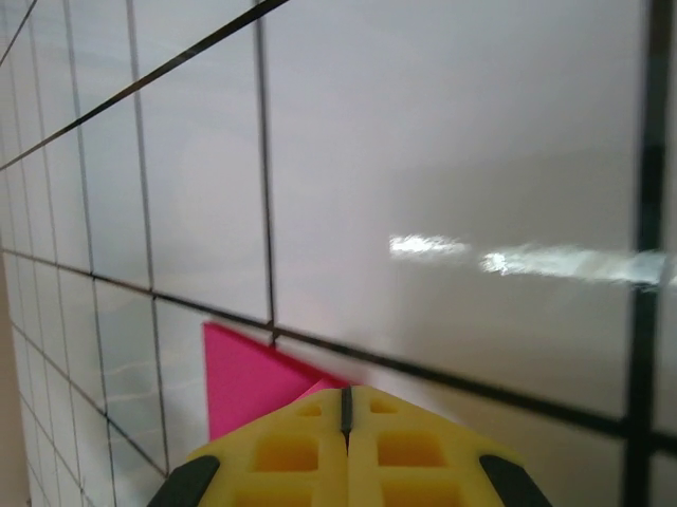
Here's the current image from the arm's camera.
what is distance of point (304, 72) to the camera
11.6cm.
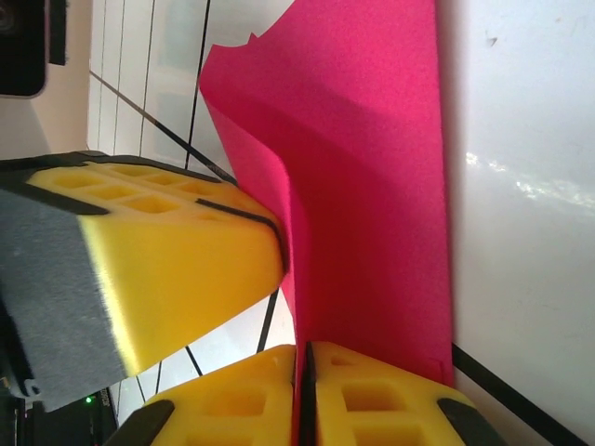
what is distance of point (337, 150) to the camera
9.6cm.
